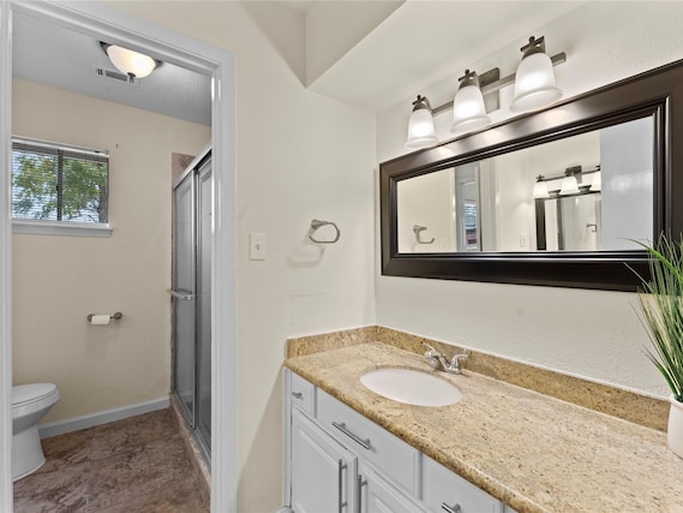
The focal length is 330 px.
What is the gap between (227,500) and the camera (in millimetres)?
1340

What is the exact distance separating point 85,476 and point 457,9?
2.80 meters

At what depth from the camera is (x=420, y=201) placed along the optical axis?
154cm

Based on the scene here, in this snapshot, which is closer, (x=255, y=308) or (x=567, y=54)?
(x=567, y=54)

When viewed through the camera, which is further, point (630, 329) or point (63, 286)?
point (63, 286)

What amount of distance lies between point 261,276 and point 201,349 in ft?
3.07

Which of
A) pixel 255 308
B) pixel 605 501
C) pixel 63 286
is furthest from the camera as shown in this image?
pixel 63 286

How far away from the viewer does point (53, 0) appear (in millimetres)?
1043

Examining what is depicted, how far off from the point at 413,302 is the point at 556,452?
0.85 m

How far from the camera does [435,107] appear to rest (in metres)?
1.45

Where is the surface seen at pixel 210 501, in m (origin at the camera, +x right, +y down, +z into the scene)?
(-0.58, 1.08, 1.45)

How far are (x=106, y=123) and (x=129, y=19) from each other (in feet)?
5.08

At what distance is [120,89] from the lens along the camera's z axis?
2.25 m

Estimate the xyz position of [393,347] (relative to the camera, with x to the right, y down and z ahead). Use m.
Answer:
(0.26, 0.46, 1.63)

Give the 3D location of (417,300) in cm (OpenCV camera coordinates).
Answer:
(36, 21, 154)

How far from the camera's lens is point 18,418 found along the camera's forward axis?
1.76 m

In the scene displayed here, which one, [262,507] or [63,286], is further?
[63,286]

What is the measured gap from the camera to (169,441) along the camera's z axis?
85.5 inches

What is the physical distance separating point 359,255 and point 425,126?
697 mm

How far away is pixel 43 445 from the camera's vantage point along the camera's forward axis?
6.90ft

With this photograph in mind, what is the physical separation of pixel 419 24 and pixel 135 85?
2032 millimetres

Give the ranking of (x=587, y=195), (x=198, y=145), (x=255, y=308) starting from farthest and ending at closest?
(x=198, y=145), (x=255, y=308), (x=587, y=195)

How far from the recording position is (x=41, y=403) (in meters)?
1.87
